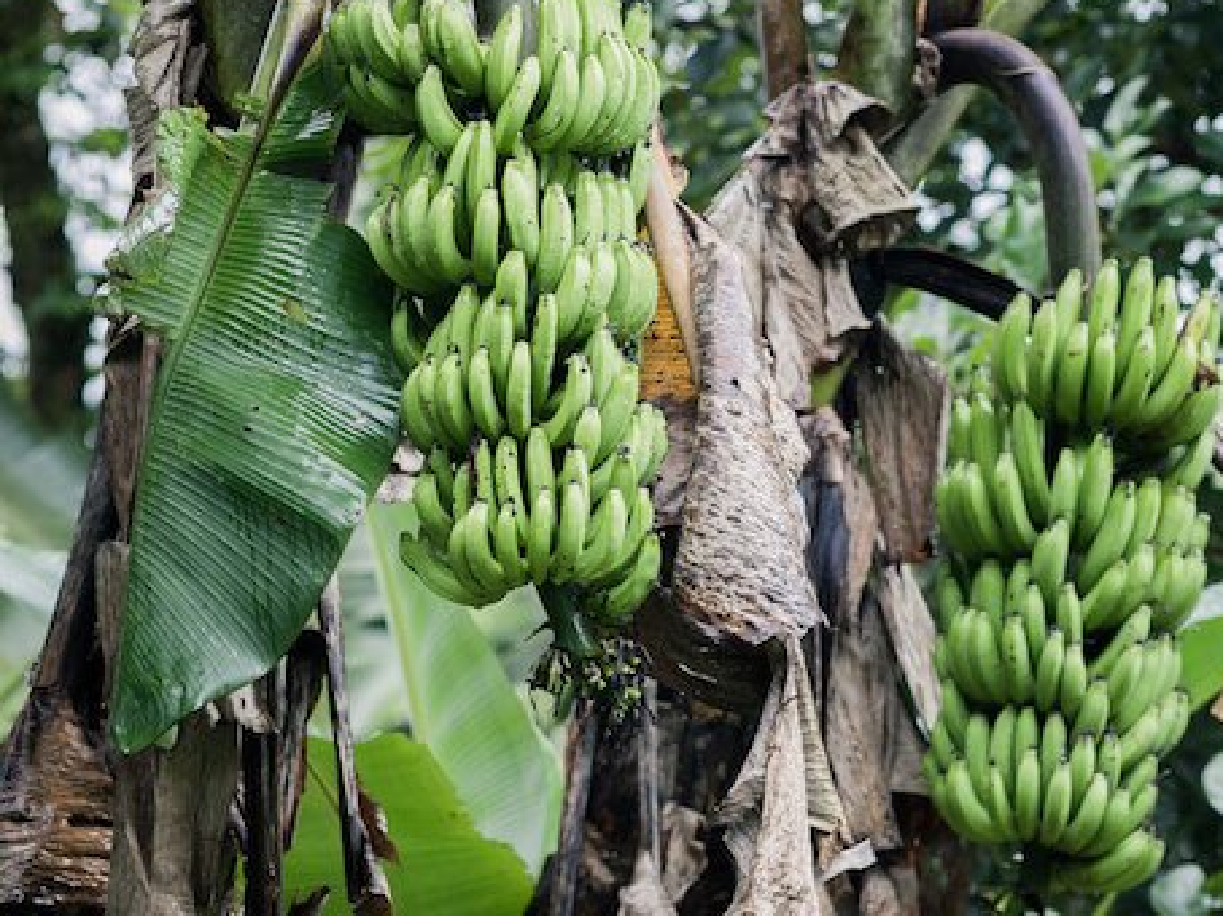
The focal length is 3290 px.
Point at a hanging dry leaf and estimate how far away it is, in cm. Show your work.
Pixel: (739, 475)
Endpoints: (701, 222), (755, 642)
Apparent size = √((755 - 701)² + (642 - 222)²) = 423 px
Actual size ≈ 46.1 cm
Depth = focal length · actual size / apparent size = 3290 · 46.1 / 423 = 358.6 cm
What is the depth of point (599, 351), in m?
3.444
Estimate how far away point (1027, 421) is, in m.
4.006
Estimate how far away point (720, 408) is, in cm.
364.1
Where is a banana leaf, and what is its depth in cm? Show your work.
Pixel: (243, 408)
Endpoints: (200, 704), (308, 68)
Apparent size = √((308 - 200)² + (704 - 68)²) = 645 px
Actual size ≈ 71.2 cm
Depth = focal length · actual size / apparent size = 3290 · 71.2 / 645 = 363.2 cm
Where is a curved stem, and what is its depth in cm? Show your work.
Pixel: (1041, 136)
Endpoints: (981, 30), (1097, 270)
Apparent size = √((1097 - 981)² + (270 - 30)²) = 267 px
Actual size ≈ 34.2 cm
Depth = focal length · actual size / apparent size = 3290 · 34.2 / 267 = 421.4 cm
